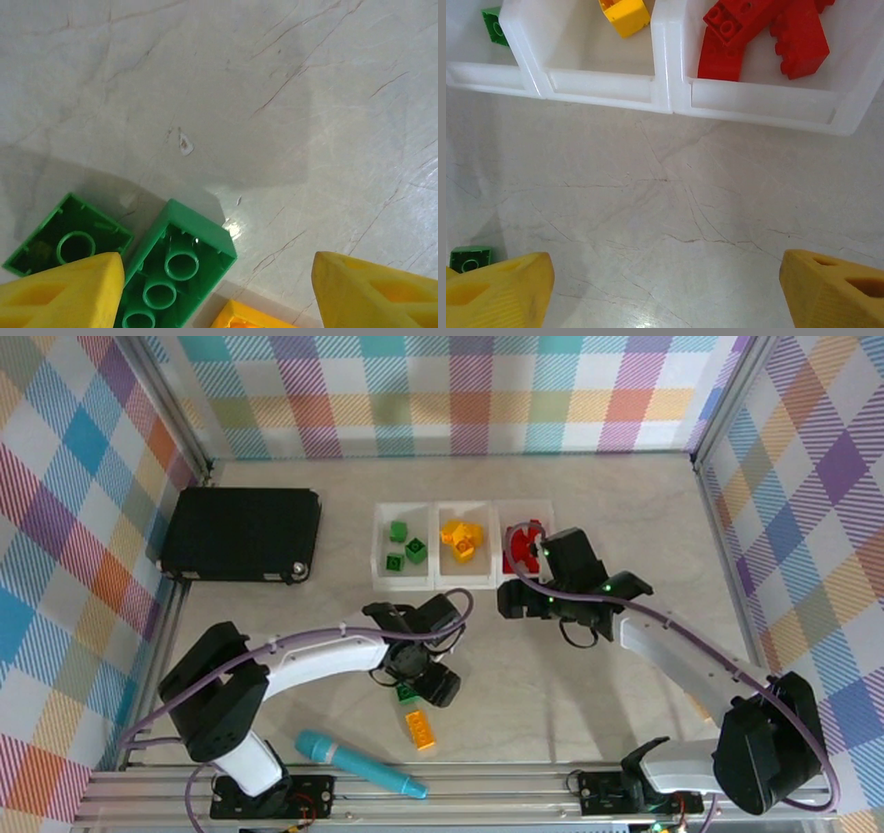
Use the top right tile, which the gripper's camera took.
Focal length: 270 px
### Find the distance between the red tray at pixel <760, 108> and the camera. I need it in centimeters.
17.6

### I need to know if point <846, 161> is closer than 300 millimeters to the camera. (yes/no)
yes

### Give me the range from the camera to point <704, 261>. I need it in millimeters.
212

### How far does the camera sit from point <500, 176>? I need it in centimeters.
28.0

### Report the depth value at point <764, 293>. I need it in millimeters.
197

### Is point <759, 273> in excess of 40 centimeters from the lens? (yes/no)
no

